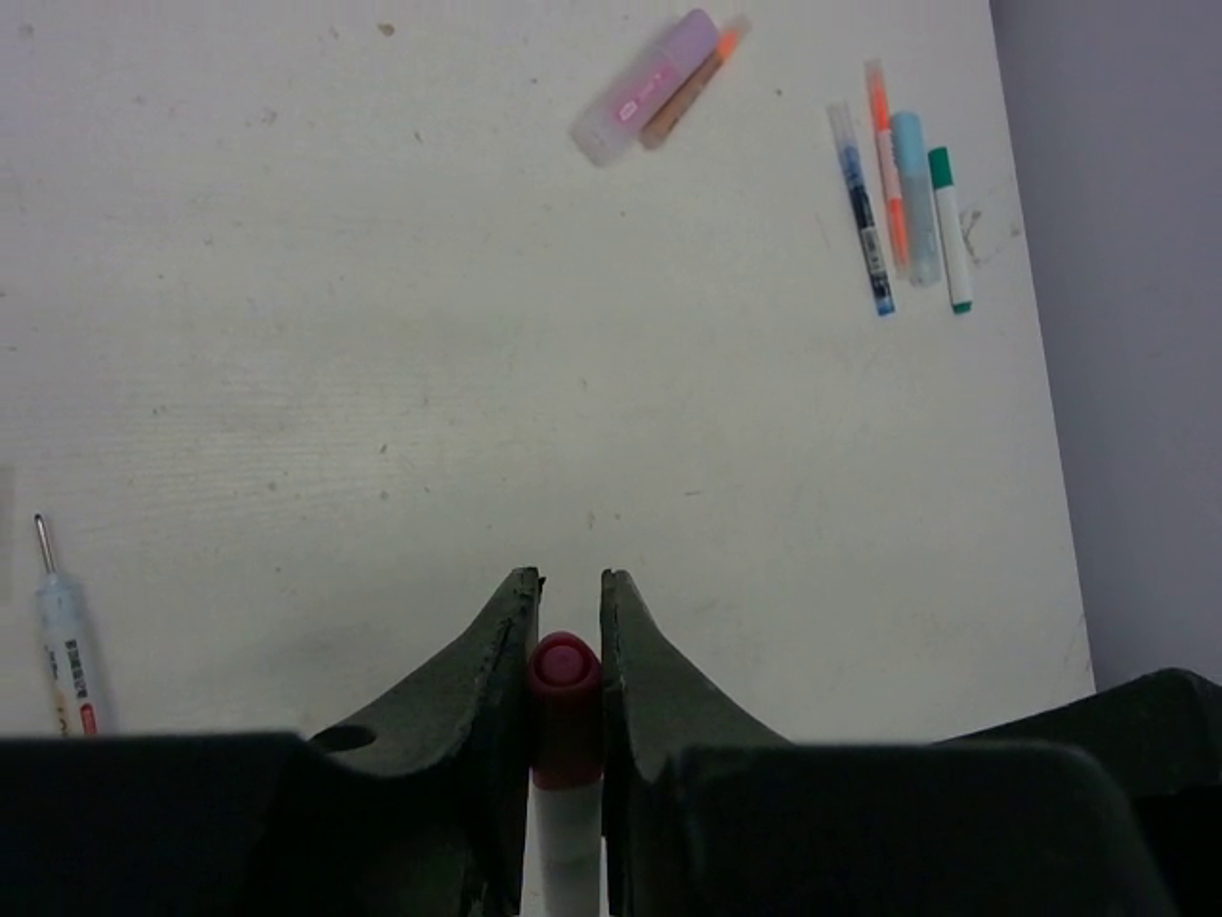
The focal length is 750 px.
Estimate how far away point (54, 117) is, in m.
0.25
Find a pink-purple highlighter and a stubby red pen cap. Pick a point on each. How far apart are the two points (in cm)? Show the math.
Pink-purple highlighter: pixel (608, 125), depth ≈ 37.2 cm
Stubby red pen cap: pixel (566, 669), depth ≈ 12.2 cm
Offset across the image ≈ 20.4 cm
Depth offset = 37.2 - 12.2 = 25.0 cm
Straight-line distance = √(offset across the image² + depth offset²) = √(20.4² + 25.0²) = 32.3 cm
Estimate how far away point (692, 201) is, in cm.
40.5
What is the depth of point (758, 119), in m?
0.44
